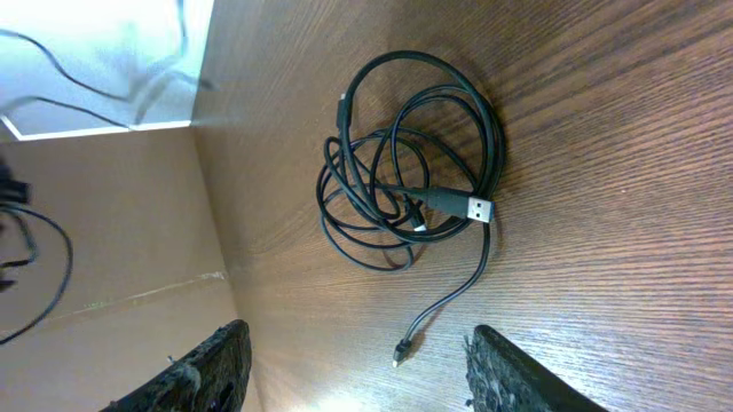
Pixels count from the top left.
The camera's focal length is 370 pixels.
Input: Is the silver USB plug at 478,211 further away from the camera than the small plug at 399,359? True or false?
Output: false
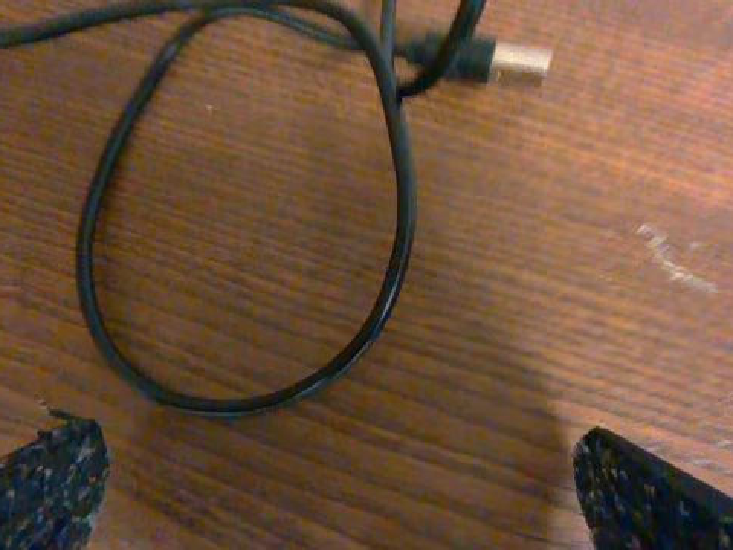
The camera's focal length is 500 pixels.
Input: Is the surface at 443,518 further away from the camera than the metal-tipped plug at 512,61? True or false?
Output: false
